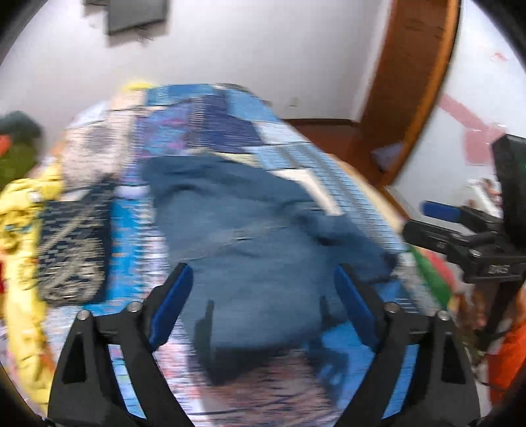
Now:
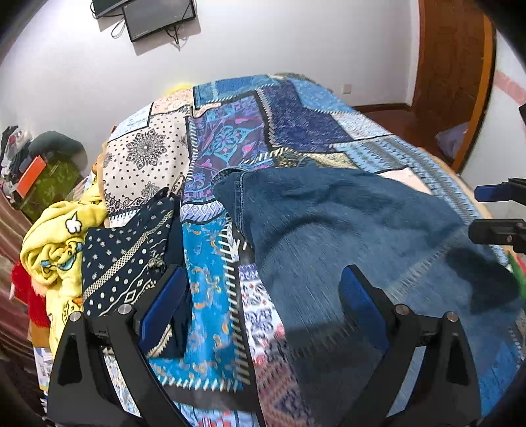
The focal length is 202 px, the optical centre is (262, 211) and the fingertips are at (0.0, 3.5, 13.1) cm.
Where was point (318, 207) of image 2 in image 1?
[191, 180]
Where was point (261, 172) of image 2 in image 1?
[166, 158]
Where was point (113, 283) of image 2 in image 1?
[60, 245]
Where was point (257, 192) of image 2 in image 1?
[159, 171]
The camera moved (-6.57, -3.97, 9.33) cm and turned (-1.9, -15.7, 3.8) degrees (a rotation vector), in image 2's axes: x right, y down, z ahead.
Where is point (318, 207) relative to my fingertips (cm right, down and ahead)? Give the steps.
In image 1: (191, 180)
Lens distortion: too large to triangulate
Depth: about 15.6 cm
Right of the camera = (x - centre x) * depth / focal length = (318 - 262) * 15.6 / 202 = 4.3 cm
Down from the camera = (y - centre y) * depth / focal length = (207 - 211) * 15.6 / 202 = -0.3 cm
Offset = (right, down, depth) - fingertips = (4.3, -0.3, 15.6) - (0.0, 3.5, 13.1) = (4.3, -3.8, 2.5) cm
If I closed now, would that point be between the fingertips? no
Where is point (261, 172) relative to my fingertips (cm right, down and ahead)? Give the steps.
In image 1: (166, 158)
Lens distortion: too large to triangulate
Depth: about 17.4 cm
Right of the camera = (x - centre x) * depth / focal length = (261 - 262) * 17.4 / 202 = -0.1 cm
Down from the camera = (y - centre y) * depth / focal length = (172 - 211) * 17.4 / 202 = -3.4 cm
Offset = (right, down, depth) - fingertips = (-0.1, -3.4, 17.4) - (0.0, 3.5, 13.1) = (-0.1, -6.9, 4.3) cm
If I closed now, would that point be between the fingertips? no
